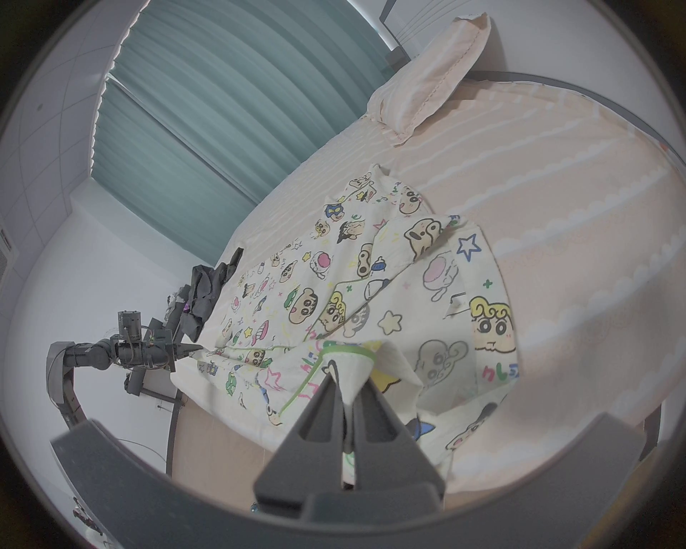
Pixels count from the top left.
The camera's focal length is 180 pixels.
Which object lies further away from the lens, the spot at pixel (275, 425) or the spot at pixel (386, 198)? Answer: the spot at pixel (386, 198)
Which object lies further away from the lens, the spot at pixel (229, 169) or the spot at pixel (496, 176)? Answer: the spot at pixel (229, 169)
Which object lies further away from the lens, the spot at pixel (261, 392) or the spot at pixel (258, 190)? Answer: the spot at pixel (258, 190)
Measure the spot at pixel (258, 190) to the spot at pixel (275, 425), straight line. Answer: approximately 192.7 cm
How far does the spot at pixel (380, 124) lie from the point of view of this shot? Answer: approximately 53.3 cm
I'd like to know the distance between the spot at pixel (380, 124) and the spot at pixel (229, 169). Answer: approximately 158.5 cm
